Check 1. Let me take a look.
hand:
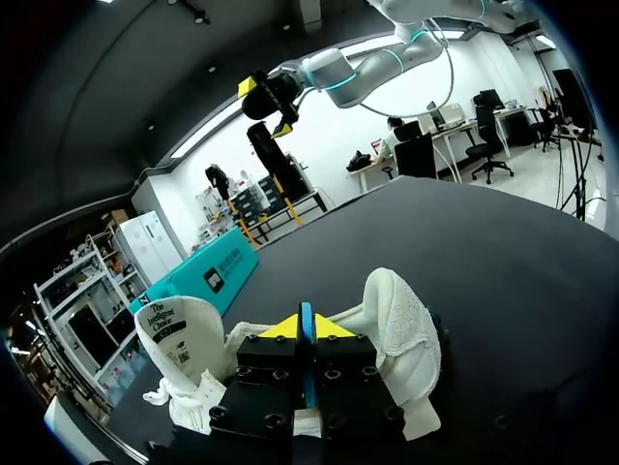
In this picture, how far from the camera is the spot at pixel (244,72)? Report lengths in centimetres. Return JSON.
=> {"estimate_cm": 224.0}
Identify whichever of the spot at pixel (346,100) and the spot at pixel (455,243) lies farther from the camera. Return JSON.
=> {"estimate": "spot at pixel (346,100)"}
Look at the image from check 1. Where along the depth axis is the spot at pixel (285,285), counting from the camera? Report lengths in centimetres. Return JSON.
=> {"estimate_cm": 44.2}
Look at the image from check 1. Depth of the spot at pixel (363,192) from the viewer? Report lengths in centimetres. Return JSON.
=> {"estimate_cm": 281.9}
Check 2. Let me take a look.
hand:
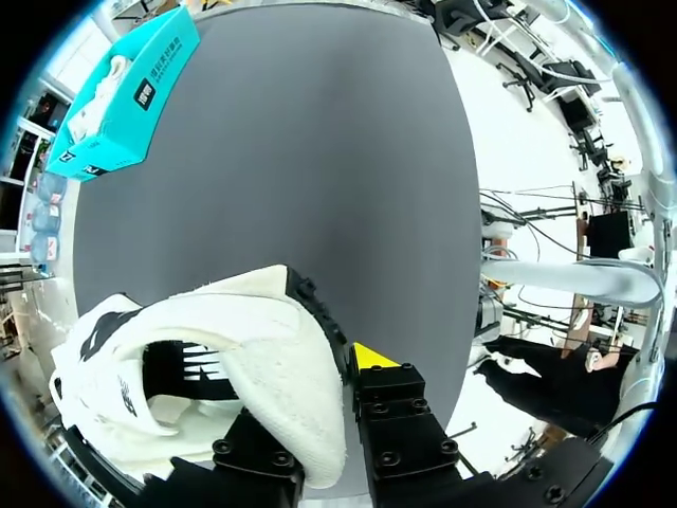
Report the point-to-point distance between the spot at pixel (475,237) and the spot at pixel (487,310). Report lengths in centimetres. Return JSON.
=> {"estimate_cm": 70.6}
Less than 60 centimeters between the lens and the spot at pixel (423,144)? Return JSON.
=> {"estimate": true}
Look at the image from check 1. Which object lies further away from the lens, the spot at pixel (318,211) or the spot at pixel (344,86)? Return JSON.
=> {"estimate": "spot at pixel (318,211)"}
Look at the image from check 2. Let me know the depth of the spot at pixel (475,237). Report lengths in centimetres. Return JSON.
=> {"estimate_cm": 38.4}
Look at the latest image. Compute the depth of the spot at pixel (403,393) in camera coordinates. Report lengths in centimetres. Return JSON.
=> {"estimate_cm": 7.1}
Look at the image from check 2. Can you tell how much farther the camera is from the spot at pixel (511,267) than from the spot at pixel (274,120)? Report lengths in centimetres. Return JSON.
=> {"estimate_cm": 34.4}
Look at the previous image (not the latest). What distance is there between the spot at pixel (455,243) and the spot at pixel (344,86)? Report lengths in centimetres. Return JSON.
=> {"estimate_cm": 43.3}
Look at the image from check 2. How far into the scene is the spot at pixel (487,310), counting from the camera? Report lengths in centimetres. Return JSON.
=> {"estimate_cm": 86.3}
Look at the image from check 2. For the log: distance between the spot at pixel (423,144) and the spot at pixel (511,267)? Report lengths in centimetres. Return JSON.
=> {"estimate_cm": 64.6}
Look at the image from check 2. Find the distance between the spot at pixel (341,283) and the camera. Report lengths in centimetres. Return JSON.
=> {"estimate_cm": 35.1}
